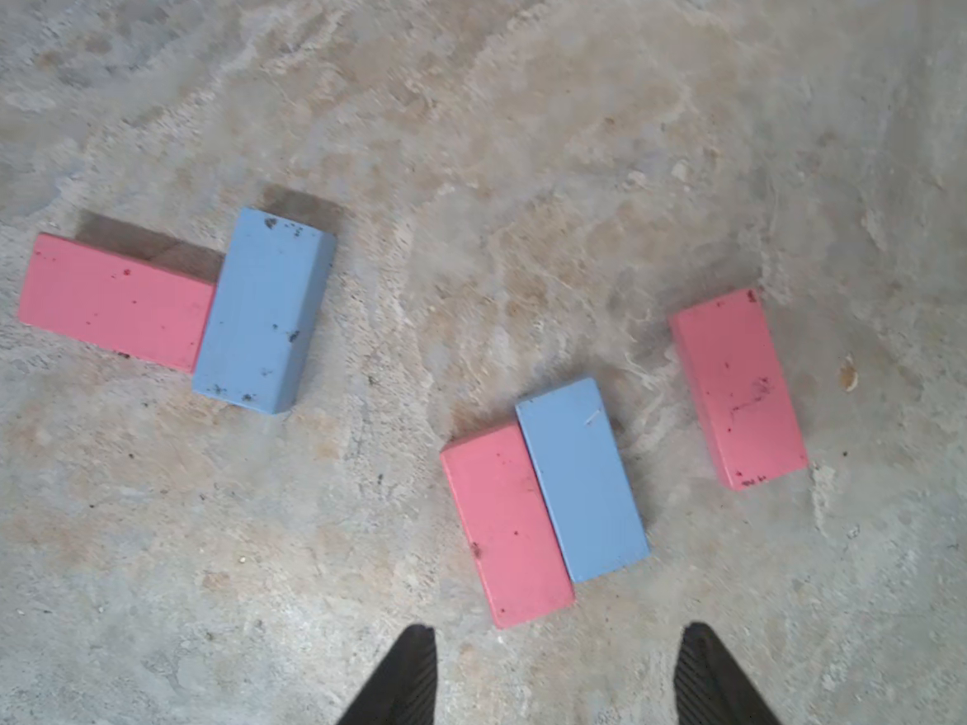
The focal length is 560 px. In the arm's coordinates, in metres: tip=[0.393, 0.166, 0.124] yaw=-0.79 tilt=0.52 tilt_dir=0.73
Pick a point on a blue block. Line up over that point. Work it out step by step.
Blue block: pixel (566, 427)
Spot straight below the gripper: (544, 506)
Gap right in the picture ~ 0.006 m
Gap up in the picture ~ 0.025 m
Picture right, in the arm's axes = (cos(yaw), sin(yaw)) = (cos(-0.79), sin(-0.79)) = (0.704, -0.710)
Picture up, in the arm's axes = (-sin(yaw), cos(yaw)) = (0.710, 0.704)
Move = gap right * picture right + gap up * picture up = 0.006 * (0.704, -0.710) + 0.025 * (0.710, 0.704) = (0.022, 0.013) m
Target = tip + move = (0.393, 0.166) + (0.022, 0.013) = (0.415, 0.179) m
Length of the move = sqrt(0.022**2 + 0.013**2) = 0.026 m
Lined up already (within 0.02 m)? 0.026 >= 0.02, so no
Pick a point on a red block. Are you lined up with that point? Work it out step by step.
Red block: pixel (488, 468)
Spot straight below the gripper: (544, 506)
Gap right in the picture ~ -0.019 m
Gap up in the picture ~ 0.012 m
Picture right, in the arm's axes = (cos(yaw), sin(yaw)) = (cos(-0.79), sin(-0.79)) = (0.704, -0.710)
Picture up, in the arm's axes = (-sin(yaw), cos(yaw)) = (0.710, 0.704)
Move = gap right * picture right + gap up * picture up = -0.019 * (0.704, -0.710) + 0.012 * (0.710, 0.704) = (-0.005, 0.022) m
Target = tip + move = (0.393, 0.166) + (-0.005, 0.022) = (0.388, 0.188) m
Length of the move = sqrt((-0.005)**2 + 0.022**2) = 0.023 m
Lined up (within 0.02 m)? 0.023 >= 0.02, so no
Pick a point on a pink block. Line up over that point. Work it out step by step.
Pink block: pixel (120, 303)
Spot straight below the gripper: (544, 506)
Gap right in the picture ~ -0.142 m
Gap up in the picture ~ 0.062 m
Picture right, in the arm's axes = (cos(yaw), sin(yaw)) = (cos(-0.79), sin(-0.79)) = (0.704, -0.710)
Picture up, in the arm's axes = (-sin(yaw), cos(yaw)) = (0.710, 0.704)
Move = gap right * picture right + gap up * picture up = -0.142 * (0.704, -0.710) + 0.062 * (0.710, 0.704) = (-0.056, 0.144) m
Target = tip + move = (0.393, 0.166) + (-0.056, 0.144) = (0.337, 0.310) m
Length of the move = sqrt((-0.056)**2 + 0.144**2) = 0.155 m
Lined up already (within 0.02 m)? 0.155 >= 0.02, so no
